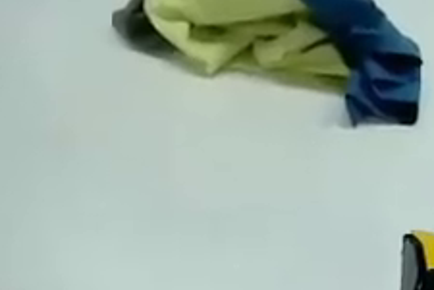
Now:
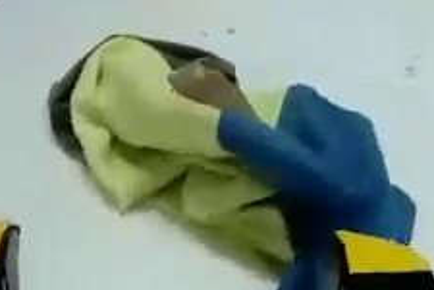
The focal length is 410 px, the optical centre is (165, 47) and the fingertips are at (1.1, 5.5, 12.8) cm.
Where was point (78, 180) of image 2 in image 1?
[163, 65]
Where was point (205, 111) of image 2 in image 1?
out of view
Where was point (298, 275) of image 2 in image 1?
[358, 75]
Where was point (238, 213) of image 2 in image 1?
[301, 55]
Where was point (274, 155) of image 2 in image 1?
out of view
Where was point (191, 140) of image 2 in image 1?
[266, 2]
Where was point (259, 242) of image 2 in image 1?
[321, 71]
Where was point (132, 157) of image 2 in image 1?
[207, 39]
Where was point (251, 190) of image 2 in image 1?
[309, 35]
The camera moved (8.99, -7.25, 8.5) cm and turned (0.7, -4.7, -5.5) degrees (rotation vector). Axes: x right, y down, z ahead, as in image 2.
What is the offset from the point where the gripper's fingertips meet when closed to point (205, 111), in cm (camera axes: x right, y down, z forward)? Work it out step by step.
In image 1: out of view, so can't triangulate
Depth by eye ≈ 19.6 cm
Right of the camera = (x - centre x) * depth / focal length = (205 - 165) * 19.6 / 410 = 1.9 cm
Down from the camera = (y - centre y) * depth / focal length = (111 - 47) * 19.6 / 410 = 3.1 cm
Offset = (right, down, depth) - fingertips = (1.9, 3.1, 19.6) - (1.1, 5.5, 12.8) = (0.8, -2.4, 6.8) cm
Between the fingers? no
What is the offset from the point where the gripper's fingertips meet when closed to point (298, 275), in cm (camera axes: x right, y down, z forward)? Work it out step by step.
In image 1: (358, 75)
Lens distortion: too large to triangulate
Depth by eye ≈ 16.8 cm
Right of the camera ≈ 6.4 cm
Down from the camera ≈ 11.0 cm
Offset = (right, down, depth) - fingertips = (6.4, 11.0, 16.8) - (1.1, 5.5, 12.8) = (5.3, 5.5, 4.0) cm
Between the fingers? no
